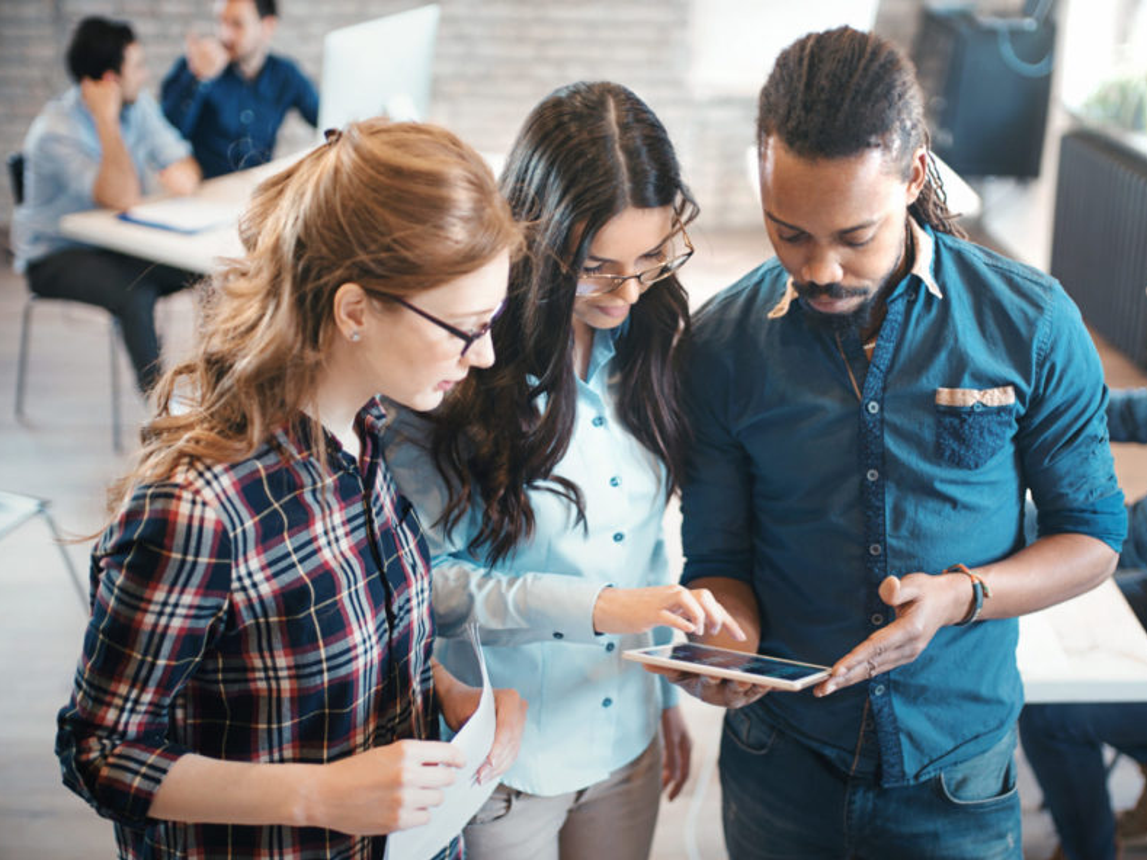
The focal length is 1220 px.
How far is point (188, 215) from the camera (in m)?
3.725
